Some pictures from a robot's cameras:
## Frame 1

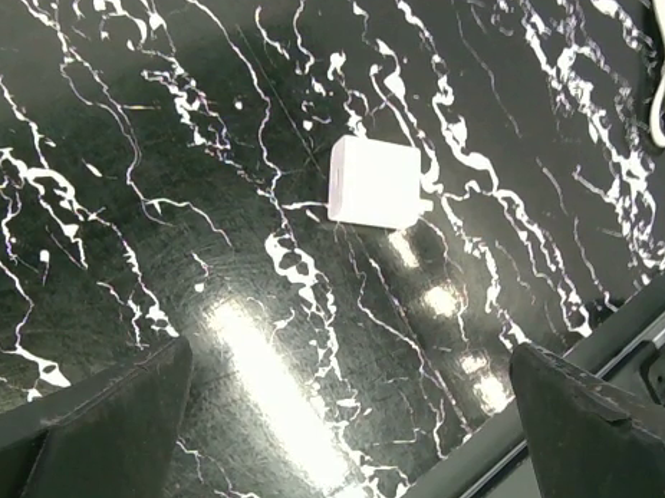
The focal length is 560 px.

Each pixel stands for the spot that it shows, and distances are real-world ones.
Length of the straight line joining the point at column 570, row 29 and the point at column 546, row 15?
0.028 metres
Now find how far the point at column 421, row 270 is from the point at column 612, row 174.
0.215 metres
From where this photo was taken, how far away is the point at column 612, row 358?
0.467 metres
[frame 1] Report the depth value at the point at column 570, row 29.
0.498 metres
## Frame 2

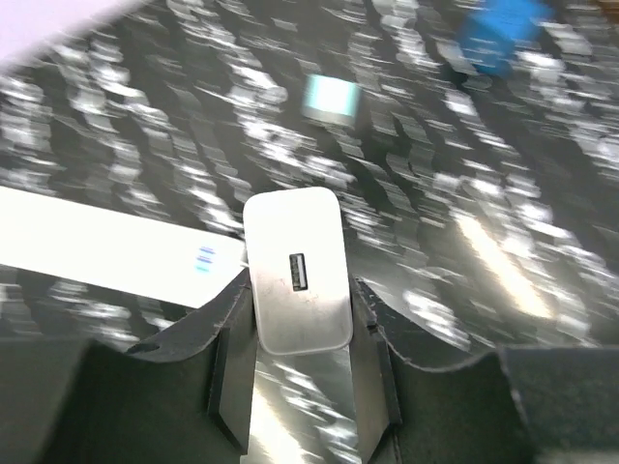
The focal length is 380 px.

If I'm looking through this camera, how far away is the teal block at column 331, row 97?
0.428 metres
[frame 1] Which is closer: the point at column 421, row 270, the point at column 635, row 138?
the point at column 421, row 270
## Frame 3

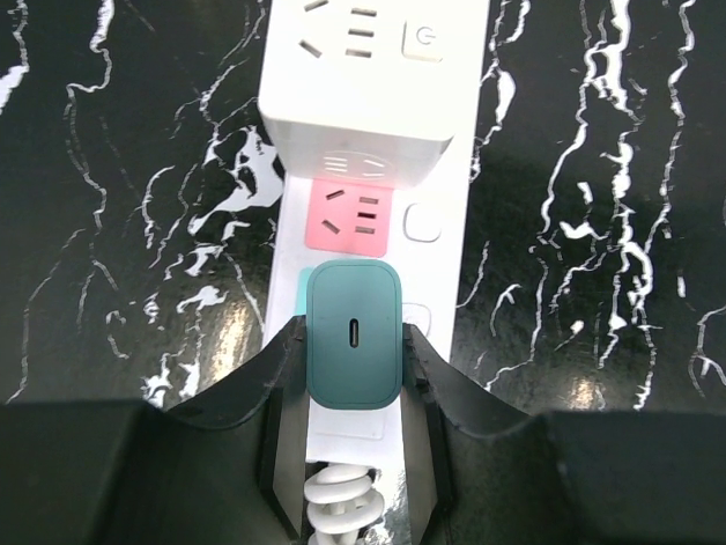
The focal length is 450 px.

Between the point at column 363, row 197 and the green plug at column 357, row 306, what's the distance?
0.073 metres
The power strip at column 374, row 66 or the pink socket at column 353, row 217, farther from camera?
the pink socket
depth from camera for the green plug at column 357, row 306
0.127 metres
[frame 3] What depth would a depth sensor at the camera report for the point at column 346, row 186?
0.187 metres
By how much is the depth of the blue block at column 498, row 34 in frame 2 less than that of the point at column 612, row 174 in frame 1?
0.074 metres
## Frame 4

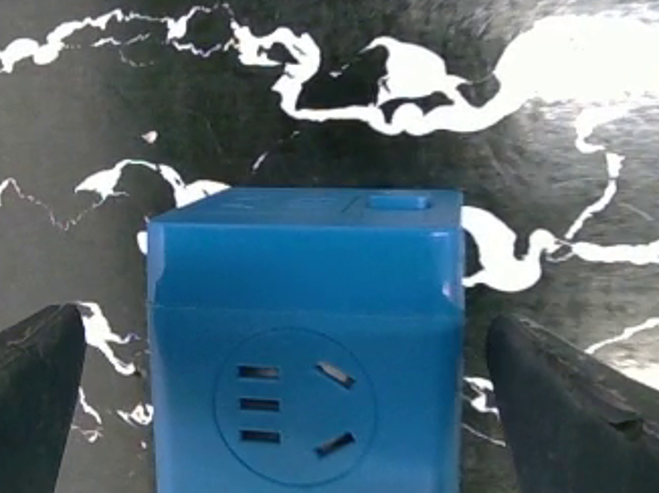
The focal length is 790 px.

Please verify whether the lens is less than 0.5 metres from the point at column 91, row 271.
yes
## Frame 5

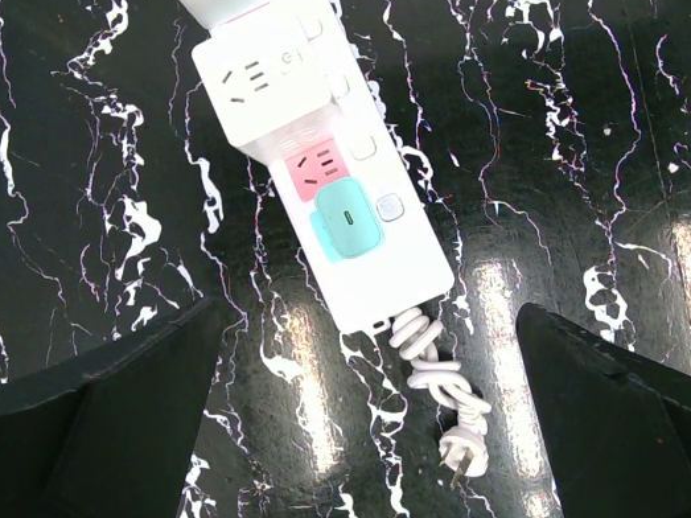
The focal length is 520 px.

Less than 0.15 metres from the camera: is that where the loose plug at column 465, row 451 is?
no
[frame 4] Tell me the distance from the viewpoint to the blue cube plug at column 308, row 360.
0.143 metres
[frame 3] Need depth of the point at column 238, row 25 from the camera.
0.221 metres
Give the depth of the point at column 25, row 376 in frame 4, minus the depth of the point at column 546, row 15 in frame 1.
-0.370 metres
